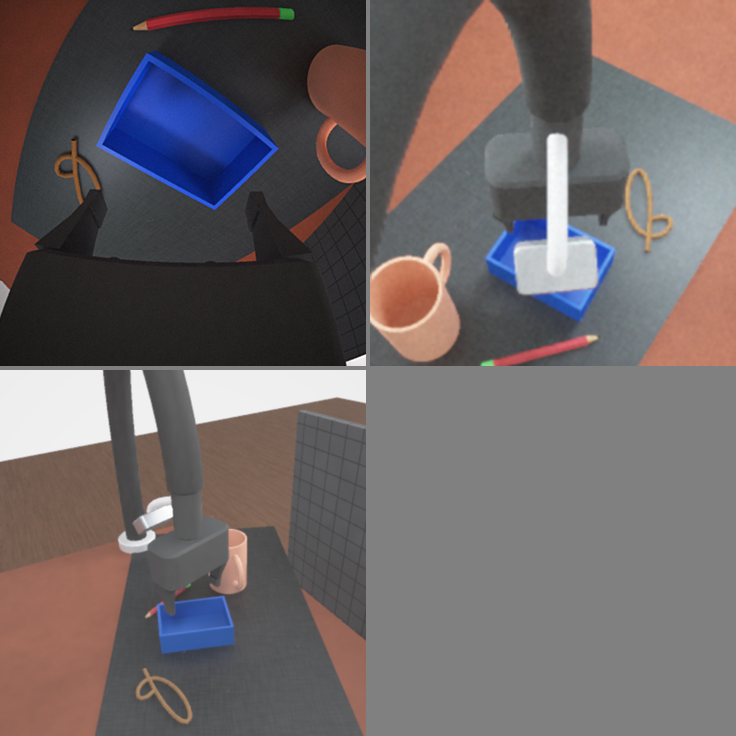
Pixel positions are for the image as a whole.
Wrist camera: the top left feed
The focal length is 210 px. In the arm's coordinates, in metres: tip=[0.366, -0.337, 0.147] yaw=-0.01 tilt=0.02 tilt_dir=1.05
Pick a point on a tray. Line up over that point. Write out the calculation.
Tray: pixel (184, 133)
Spot straight below the gripper: (179, 139)
Offset right in the image ~ 0.005 m
Offset up in the image ~ 0.007 m
Image right, in the arm's axes = (cos(yaw), sin(yaw)) = (cos(-0.01), sin(-0.01)) = (1.000, -0.010)
Image up, in the arm's axes = (-sin(yaw), cos(yaw)) = (0.010, 1.000)
Move = offset right * image right + offset up * image up = 0.005 * (1.000, -0.010) + 0.007 * (0.010, 1.000) = (0.005, 0.007) m
Target = tip + move = (0.366, -0.337) + (0.005, 0.007) = (0.371, -0.330) m
Distance to move = sqrt(0.005**2 + 0.007**2) = 0.009 m
Lined up to begin with (within 0.02 m)? 0.009 < 0.02, so yes
